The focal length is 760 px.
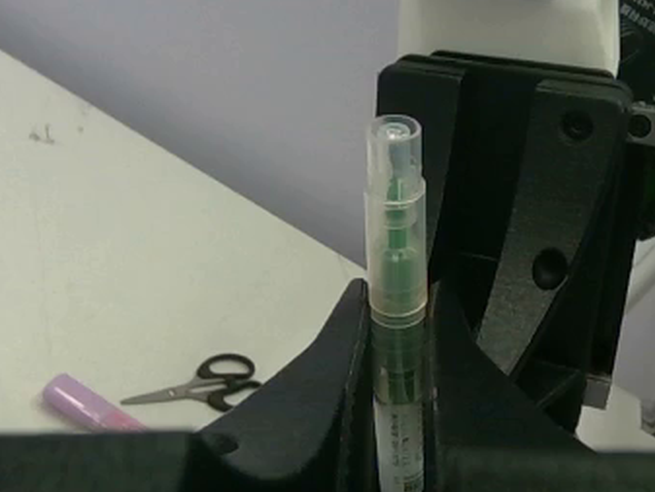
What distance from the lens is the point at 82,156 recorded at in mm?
803

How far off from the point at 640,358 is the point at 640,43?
683mm

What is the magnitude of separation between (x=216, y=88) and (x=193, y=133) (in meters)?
0.065

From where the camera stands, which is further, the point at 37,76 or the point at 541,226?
the point at 37,76

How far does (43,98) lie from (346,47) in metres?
0.331

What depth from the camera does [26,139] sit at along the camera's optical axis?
0.788 metres

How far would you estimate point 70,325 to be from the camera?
63.3 centimetres

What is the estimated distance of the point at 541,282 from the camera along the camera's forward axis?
16.7cm

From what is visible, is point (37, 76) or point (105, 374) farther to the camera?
point (37, 76)

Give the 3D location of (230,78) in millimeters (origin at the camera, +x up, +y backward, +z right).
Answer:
(186, -854, -105)

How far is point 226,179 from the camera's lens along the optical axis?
0.911 meters

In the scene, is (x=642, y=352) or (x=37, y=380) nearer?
(x=37, y=380)

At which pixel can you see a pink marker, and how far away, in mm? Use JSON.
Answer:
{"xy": [92, 405], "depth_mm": 565}

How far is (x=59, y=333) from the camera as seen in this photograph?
623mm

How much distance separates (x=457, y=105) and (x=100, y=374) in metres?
0.493

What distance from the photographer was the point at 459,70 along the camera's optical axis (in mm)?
178

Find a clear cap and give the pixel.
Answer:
(393,298)

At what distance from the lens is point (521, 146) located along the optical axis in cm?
18.1

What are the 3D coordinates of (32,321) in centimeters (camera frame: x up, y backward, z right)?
(-5.7, -62.1, -22.4)
